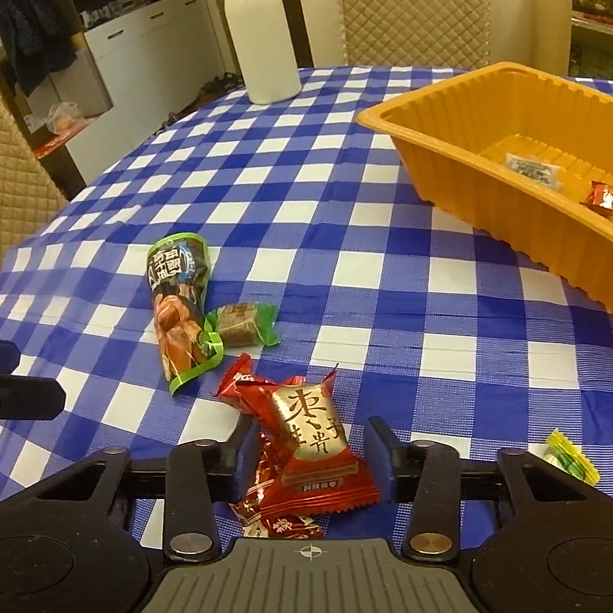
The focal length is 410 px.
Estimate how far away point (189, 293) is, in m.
0.233
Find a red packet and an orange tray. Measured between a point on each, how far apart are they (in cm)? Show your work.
Red packet: at (322, 475), depth ≈ 13.4 cm
Orange tray: at (455, 129), depth ≈ 28.3 cm
Difference across the image ≈ 23.5 cm
Depth difference = 28.3 - 13.4 = 14.9 cm
Total distance = √(difference across the image² + depth difference²) = √(23.5² + 14.9²) = 27.8 cm
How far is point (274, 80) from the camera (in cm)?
42.9
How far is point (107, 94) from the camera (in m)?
1.759
